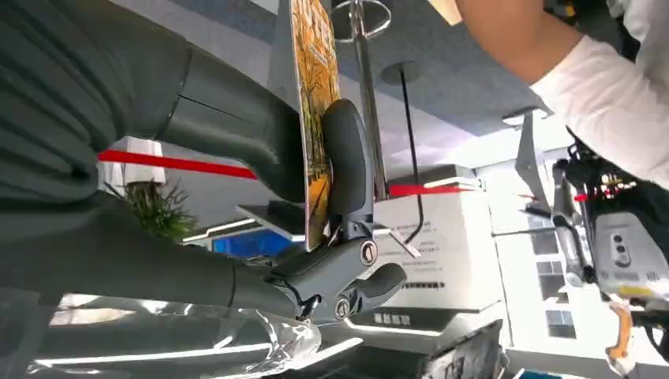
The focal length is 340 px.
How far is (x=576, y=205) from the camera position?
180.1 centimetres

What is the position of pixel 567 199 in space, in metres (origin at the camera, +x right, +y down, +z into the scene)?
(1.222, 0.039, 1.778)

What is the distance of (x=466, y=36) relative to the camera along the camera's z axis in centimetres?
204.6

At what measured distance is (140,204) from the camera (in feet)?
8.744

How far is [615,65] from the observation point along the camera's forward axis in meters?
0.510

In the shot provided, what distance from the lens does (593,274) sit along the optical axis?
1708mm

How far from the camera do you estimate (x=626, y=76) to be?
0.511m

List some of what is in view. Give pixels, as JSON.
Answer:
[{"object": "white sleeve", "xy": [599, 86]}, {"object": "card", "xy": [312, 118]}]

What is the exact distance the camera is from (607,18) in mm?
735

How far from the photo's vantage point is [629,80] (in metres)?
0.512
